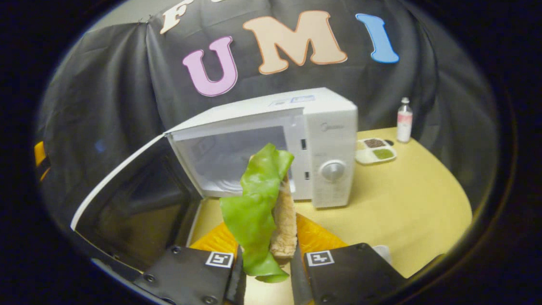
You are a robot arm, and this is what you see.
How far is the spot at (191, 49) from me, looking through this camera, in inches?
The camera is 19.9 in from the spot at (191, 49).
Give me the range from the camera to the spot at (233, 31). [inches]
The depth is 17.9 in.
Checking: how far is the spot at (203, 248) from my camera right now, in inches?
The spot at (203, 248) sits about 3.0 in away.
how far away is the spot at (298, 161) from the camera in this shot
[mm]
About 309 mm.
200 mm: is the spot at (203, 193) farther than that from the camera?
Yep.
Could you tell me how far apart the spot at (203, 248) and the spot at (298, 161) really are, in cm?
I get 25.9 cm.
